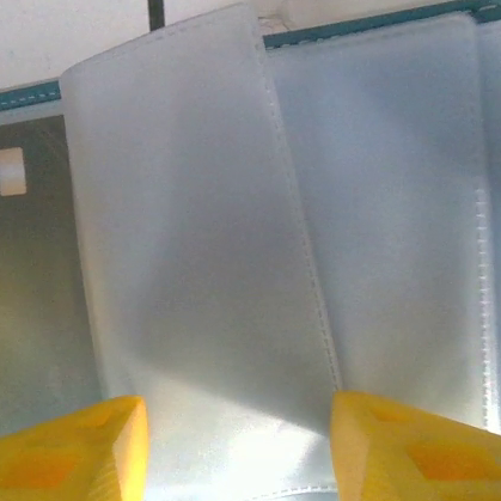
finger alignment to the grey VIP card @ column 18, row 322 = left 54 millimetres and up 3 millimetres
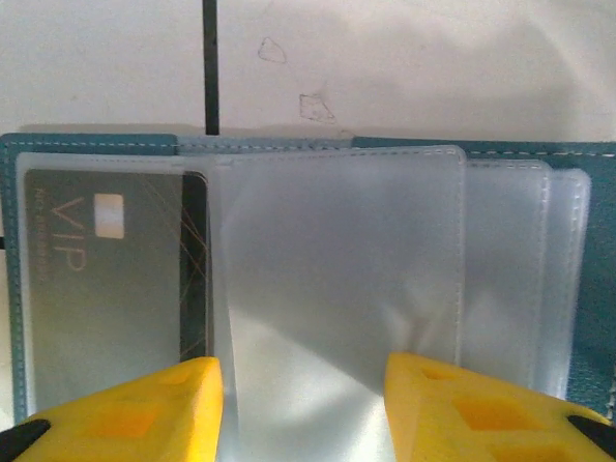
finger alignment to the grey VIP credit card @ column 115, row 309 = left 50 millimetres and up 3 millimetres
